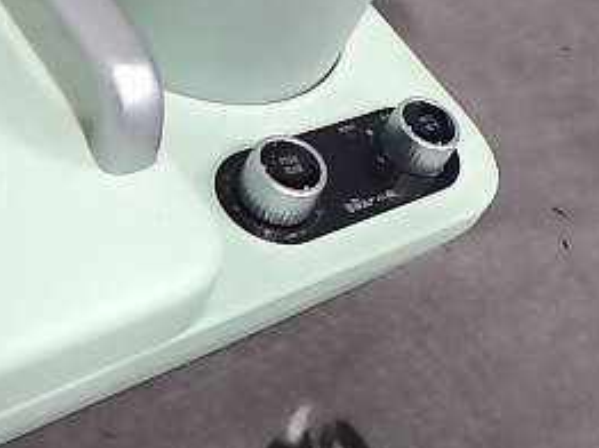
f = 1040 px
measured depth of the surface at <529, 129> - 0.625 m
measured depth of the surface at <257, 120> - 0.454 m
measured depth of the surface at <257, 362> - 0.446 m
measured depth of the surface at <110, 154> - 0.356 m
measured depth of the surface at <350, 106> - 0.484 m
measured depth of the surface at <35, 37> - 0.376 m
camera-to-surface at <35, 282> distance - 0.325 m
